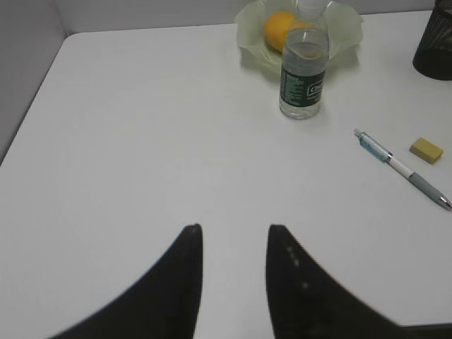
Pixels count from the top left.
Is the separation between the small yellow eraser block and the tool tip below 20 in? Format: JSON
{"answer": true}
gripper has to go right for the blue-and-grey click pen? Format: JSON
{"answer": true}
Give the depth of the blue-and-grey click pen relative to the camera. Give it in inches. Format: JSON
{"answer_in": 16.7}
